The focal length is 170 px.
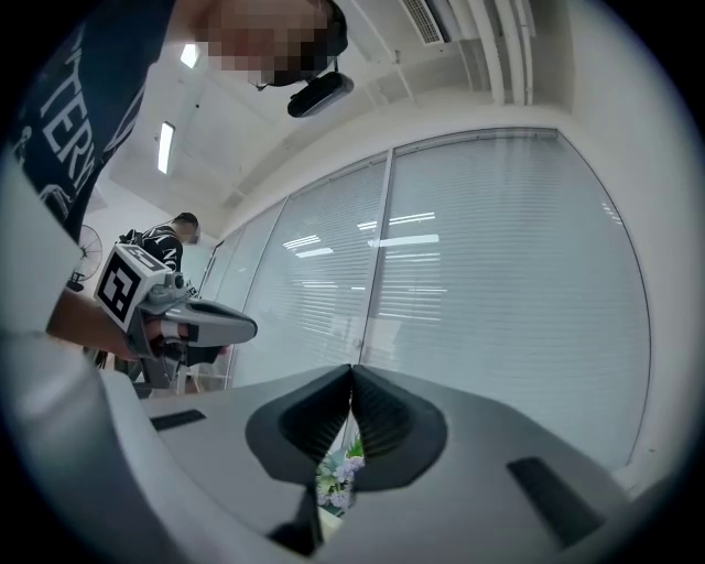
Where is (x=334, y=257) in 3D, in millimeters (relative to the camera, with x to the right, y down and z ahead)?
(-94, -117, 823)

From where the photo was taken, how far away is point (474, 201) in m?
0.545

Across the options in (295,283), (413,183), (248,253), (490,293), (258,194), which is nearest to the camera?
(490,293)

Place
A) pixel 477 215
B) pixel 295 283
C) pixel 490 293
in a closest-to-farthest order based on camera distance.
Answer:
1. pixel 490 293
2. pixel 477 215
3. pixel 295 283

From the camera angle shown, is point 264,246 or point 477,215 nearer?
point 477,215

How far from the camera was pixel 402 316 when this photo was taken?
557mm

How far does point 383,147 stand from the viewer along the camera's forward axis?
0.941 metres

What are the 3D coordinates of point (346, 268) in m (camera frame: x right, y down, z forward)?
(-0.030, -0.056, 0.756)

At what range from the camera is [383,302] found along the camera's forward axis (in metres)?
0.611

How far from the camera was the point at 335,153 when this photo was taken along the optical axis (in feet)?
4.283

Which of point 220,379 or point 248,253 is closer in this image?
point 220,379

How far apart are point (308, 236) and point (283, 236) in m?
0.326

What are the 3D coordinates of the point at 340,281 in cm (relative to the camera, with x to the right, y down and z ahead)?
(-5.5, 0.4, 74.6)

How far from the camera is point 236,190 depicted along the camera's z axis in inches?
103.56

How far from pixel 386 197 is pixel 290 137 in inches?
79.37

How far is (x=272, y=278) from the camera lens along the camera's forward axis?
1.072 metres

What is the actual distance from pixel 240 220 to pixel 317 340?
2.508 metres

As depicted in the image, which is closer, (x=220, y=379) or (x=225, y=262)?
(x=220, y=379)

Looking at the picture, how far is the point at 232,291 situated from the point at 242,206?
2.047 m

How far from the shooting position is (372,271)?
670 millimetres

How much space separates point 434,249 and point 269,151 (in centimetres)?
268.5

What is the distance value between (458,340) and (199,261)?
13.749ft

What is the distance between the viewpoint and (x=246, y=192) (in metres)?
2.688
